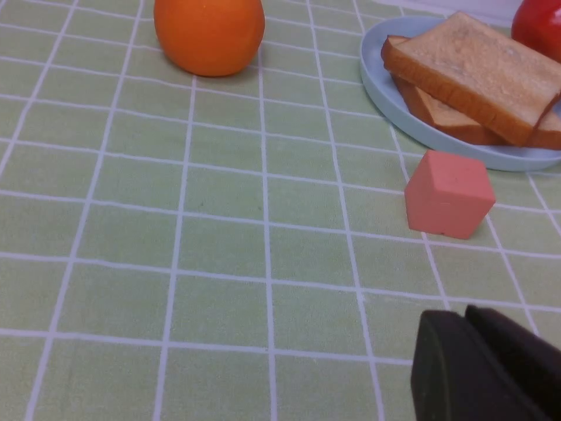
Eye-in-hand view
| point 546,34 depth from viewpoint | 0.450 metres |
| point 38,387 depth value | 0.196 metres |
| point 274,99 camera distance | 0.369 metres |
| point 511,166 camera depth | 0.365 metres |
